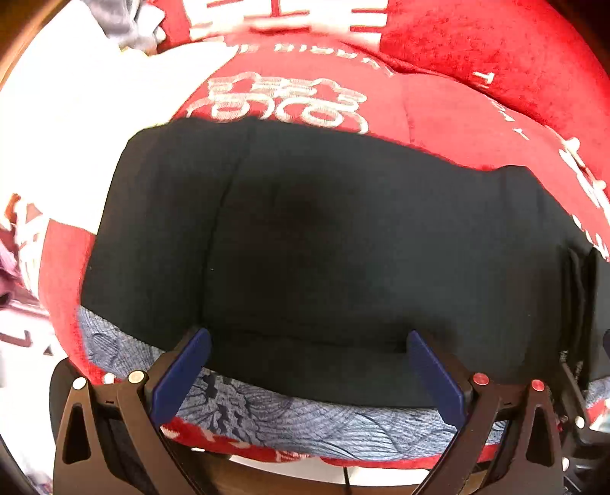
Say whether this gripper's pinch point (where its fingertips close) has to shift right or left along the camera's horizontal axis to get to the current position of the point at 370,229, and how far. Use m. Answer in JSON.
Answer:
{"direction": "right", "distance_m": 0.032}

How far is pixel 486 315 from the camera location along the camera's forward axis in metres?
0.10

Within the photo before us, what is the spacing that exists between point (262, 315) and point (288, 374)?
0.03m

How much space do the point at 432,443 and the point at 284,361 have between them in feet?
0.34

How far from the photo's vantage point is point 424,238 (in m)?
0.11

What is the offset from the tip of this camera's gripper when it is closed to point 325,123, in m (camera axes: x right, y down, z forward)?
(0.015, -0.145, 0.038)

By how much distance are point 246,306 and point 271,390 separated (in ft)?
0.14

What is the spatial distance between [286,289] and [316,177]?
0.06 metres

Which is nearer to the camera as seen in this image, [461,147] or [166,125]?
[166,125]

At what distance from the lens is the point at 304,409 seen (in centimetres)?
9.7

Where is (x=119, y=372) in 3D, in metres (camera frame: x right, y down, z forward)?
(-0.108, 0.065, 0.092)

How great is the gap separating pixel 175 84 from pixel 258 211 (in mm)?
217

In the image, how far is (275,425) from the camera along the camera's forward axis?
0.10 meters

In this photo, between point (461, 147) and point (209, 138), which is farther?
point (461, 147)

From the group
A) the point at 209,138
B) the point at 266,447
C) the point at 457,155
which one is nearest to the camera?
the point at 266,447

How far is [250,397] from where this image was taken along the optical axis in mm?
98

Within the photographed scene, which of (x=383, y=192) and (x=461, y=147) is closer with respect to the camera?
(x=383, y=192)

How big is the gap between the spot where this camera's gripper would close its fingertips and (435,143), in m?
0.20

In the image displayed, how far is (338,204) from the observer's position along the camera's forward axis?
11.4 centimetres

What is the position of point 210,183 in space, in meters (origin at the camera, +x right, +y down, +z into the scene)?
(-0.050, -0.039, 0.110)

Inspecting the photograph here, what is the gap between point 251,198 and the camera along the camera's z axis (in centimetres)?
11.2

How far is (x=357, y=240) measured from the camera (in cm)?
11.1

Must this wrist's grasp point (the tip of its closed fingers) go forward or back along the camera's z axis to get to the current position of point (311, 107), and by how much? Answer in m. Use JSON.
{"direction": "forward", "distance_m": 0.044}

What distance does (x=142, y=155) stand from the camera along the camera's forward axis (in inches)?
4.37

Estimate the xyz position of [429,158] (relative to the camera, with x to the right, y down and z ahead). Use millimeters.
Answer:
(80, -66, 128)

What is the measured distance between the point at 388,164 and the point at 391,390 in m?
0.12

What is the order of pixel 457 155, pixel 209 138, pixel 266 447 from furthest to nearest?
pixel 457 155 → pixel 209 138 → pixel 266 447
